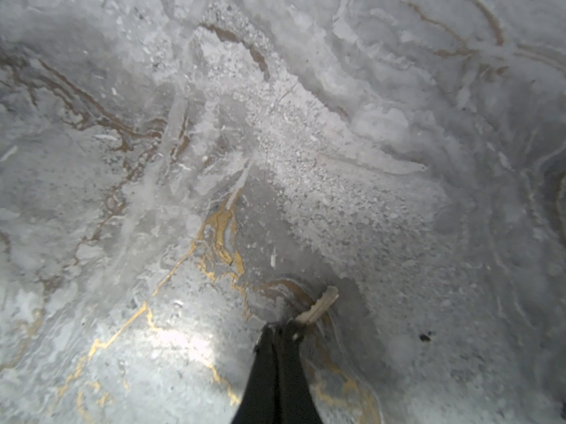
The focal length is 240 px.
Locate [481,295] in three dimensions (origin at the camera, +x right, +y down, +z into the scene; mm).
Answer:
(86, 34, 107)

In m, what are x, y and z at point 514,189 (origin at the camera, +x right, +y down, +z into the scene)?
(0.101, -0.010, 0.107)

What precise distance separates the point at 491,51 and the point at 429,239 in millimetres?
83

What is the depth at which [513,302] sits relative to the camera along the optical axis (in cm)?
10.7

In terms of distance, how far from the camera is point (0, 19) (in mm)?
104

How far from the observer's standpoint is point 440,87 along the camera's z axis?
0.11 metres

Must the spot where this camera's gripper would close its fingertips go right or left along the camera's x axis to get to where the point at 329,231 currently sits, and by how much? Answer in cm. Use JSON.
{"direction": "right", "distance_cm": 2.5}

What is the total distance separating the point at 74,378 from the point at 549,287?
0.21 metres

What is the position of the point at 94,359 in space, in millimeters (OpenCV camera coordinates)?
(-85, 62, 106)

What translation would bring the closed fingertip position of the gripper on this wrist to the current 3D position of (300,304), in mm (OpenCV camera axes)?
(11, -10, 11)

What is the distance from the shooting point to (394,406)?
0.351 ft

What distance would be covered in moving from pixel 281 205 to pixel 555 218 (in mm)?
119

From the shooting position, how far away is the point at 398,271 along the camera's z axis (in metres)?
0.11

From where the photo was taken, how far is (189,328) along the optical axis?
106 millimetres

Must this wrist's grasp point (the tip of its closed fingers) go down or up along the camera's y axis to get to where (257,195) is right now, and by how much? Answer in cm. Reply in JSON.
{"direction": "up", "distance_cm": 5.5}

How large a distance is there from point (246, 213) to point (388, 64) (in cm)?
8.9

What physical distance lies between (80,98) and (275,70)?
90mm

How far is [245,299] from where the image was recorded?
106 millimetres

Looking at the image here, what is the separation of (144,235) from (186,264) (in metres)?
0.02

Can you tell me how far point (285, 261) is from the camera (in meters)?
0.11

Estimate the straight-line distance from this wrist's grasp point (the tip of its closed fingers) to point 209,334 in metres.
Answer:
0.03

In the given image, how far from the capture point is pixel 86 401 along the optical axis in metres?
0.11
